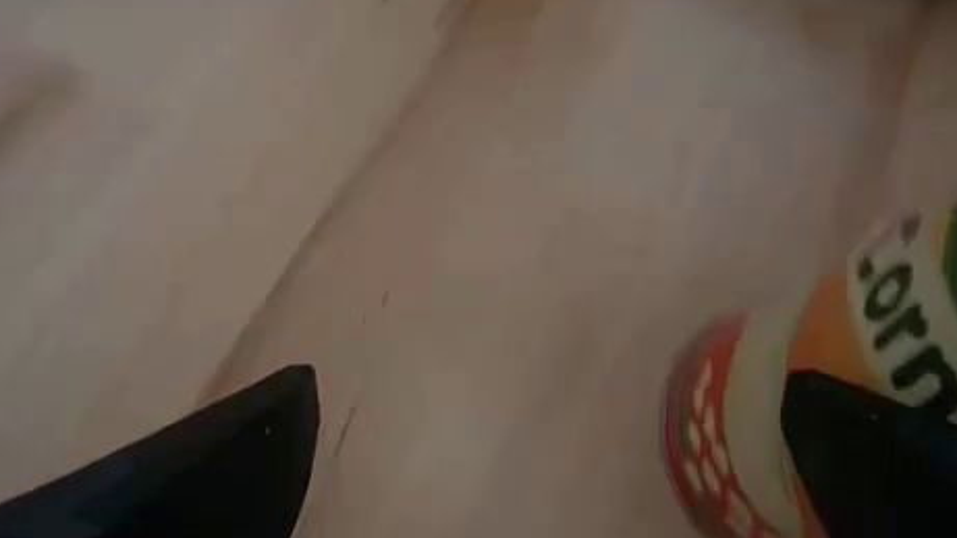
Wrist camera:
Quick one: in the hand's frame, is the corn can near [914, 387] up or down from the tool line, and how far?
To bring the jaws onto the corn can near [914, 387] vertically in the wrist view, the gripper should travel 12 mm up.
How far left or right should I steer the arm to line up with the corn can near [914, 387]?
The left/right displacement of the corn can near [914, 387] relative to the tool tip is 45 mm right.
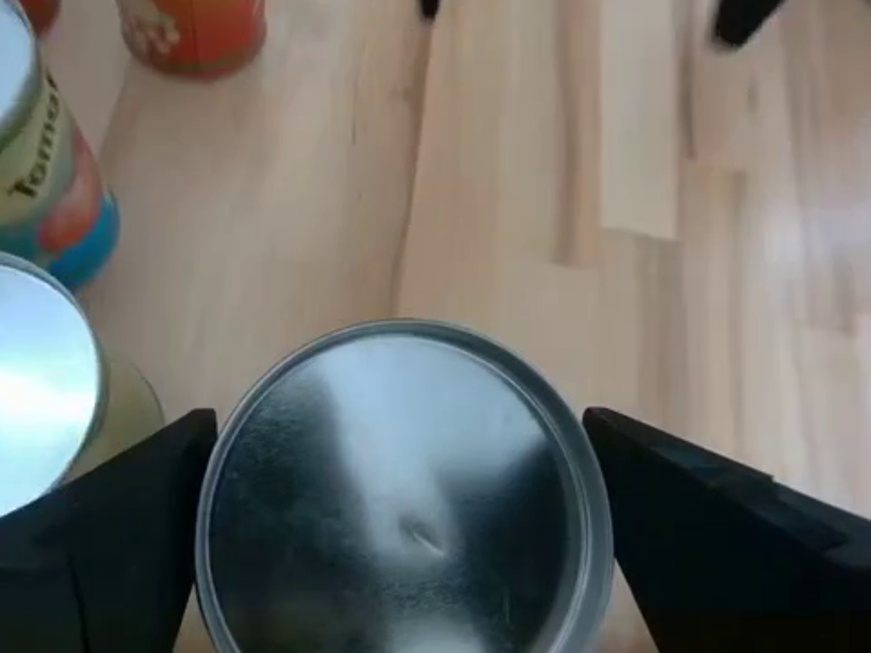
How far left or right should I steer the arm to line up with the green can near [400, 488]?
The left/right displacement of the green can near [400, 488] relative to the tool tip is 3 mm left.
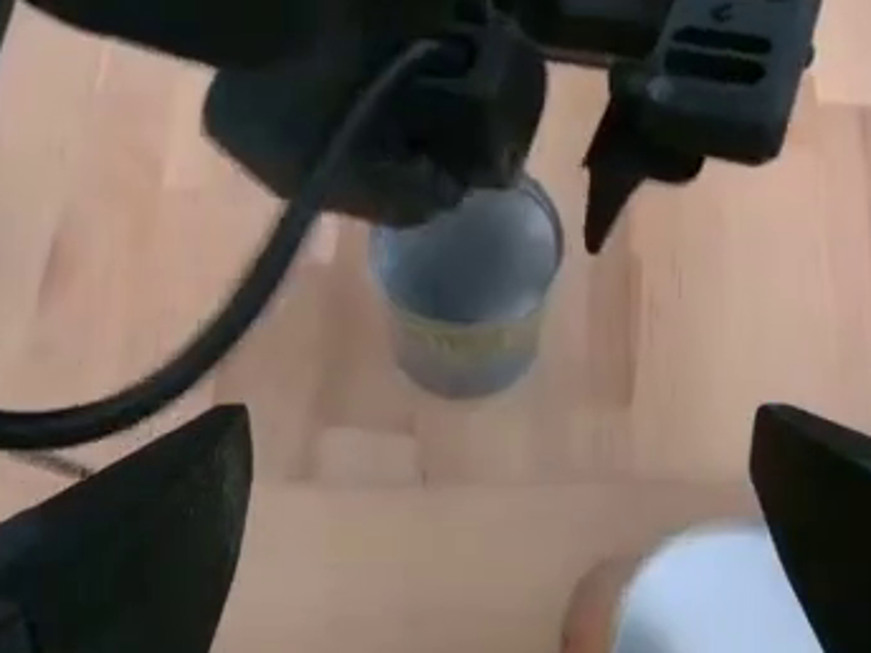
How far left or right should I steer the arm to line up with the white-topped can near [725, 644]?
The left/right displacement of the white-topped can near [725, 644] relative to the tool tip is 61 mm right.
